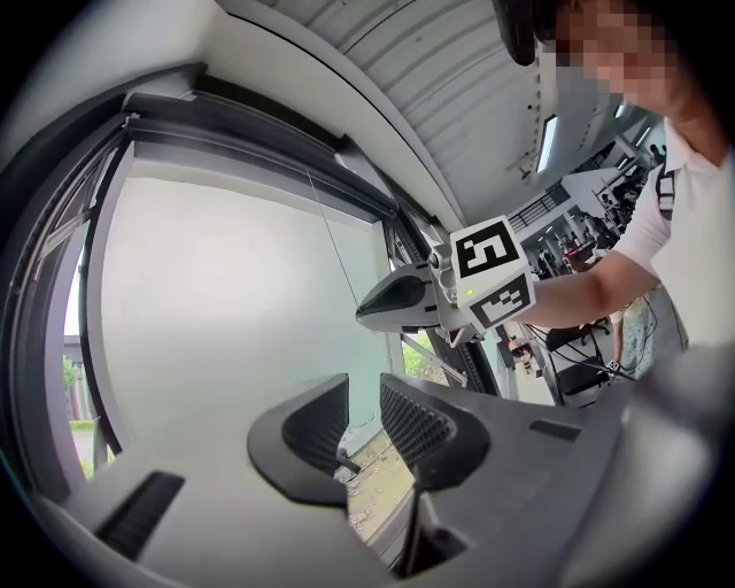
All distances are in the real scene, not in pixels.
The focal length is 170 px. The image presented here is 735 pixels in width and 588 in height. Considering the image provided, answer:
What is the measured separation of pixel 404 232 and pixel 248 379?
0.67m

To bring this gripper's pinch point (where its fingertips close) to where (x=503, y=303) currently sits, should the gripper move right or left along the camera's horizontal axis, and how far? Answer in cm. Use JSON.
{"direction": "right", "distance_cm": 10.7}

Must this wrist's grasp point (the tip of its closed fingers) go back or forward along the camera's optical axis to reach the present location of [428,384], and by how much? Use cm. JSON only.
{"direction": "back", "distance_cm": 2.3}

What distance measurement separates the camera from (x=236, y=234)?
312 millimetres

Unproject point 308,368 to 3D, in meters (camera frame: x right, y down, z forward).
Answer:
(-0.141, 0.189, 0.399)

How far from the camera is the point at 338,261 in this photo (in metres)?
0.54

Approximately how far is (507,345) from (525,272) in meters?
2.33

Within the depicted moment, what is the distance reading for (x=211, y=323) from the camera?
0.849ft

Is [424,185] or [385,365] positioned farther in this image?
[424,185]

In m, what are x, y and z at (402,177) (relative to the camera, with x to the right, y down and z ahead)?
(0.343, -1.056, 1.409)

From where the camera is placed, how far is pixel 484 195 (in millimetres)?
2508

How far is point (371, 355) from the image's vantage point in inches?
23.15

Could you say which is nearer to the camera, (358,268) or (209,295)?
(209,295)

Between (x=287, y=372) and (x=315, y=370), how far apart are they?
7.6 centimetres

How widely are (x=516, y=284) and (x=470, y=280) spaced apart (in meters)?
0.04

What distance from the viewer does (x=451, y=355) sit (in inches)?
21.46

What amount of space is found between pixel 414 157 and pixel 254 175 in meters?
1.43

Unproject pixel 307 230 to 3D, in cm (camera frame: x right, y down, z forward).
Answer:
(-16.4, -17.5, 46.2)

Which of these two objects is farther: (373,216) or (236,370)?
(373,216)

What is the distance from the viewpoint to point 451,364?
1.802 feet

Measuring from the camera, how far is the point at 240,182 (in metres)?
0.31

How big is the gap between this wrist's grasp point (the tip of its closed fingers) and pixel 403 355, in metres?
0.60

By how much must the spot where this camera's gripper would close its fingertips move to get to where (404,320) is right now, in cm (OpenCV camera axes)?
(3.5, -2.2, 7.2)

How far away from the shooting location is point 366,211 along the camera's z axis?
60.7 centimetres

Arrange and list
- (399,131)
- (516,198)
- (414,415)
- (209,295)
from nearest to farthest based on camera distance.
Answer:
(414,415)
(209,295)
(399,131)
(516,198)

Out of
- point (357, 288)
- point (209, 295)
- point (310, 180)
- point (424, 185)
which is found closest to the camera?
point (209, 295)

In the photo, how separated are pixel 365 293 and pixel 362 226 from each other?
0.26 meters
